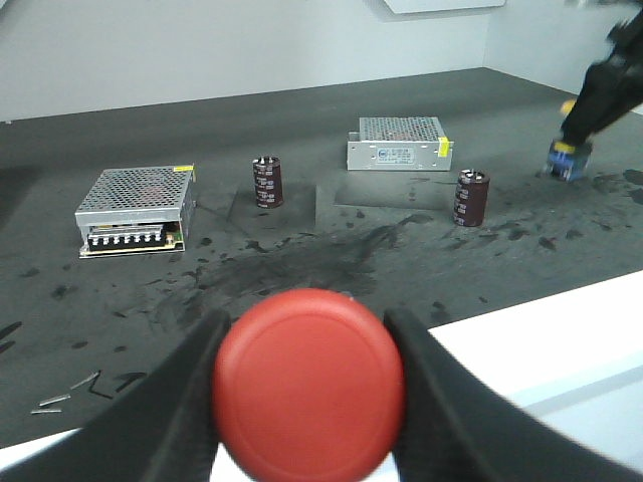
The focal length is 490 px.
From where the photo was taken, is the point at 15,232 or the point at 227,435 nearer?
the point at 227,435

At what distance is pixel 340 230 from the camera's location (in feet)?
1.658

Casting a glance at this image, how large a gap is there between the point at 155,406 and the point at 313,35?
979 millimetres

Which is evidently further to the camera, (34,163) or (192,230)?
(34,163)

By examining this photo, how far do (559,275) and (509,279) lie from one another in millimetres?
44

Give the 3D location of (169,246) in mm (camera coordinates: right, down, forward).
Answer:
(-134, 26, 473)

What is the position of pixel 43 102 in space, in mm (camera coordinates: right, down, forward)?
(-466, -203, 873)

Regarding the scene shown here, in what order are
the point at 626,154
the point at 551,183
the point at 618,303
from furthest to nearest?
1. the point at 626,154
2. the point at 551,183
3. the point at 618,303

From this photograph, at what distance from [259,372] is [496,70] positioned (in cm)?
114.5

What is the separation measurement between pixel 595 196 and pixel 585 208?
39 millimetres

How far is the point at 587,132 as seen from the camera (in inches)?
19.40

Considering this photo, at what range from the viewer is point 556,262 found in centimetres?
44.5

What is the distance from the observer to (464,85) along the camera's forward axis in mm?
997

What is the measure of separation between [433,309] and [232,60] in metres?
0.712

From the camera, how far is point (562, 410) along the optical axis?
0.330m

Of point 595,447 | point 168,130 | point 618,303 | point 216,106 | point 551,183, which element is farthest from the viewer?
point 216,106

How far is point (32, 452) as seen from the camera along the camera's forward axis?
25.2 centimetres

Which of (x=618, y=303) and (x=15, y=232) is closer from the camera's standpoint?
(x=618, y=303)

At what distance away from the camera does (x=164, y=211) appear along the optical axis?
0.468 metres

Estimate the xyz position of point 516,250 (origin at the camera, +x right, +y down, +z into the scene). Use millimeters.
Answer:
(191, 29, 464)

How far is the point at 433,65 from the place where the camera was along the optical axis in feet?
3.612

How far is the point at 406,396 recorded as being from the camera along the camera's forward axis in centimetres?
9.4

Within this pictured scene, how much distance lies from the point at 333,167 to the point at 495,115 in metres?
0.337
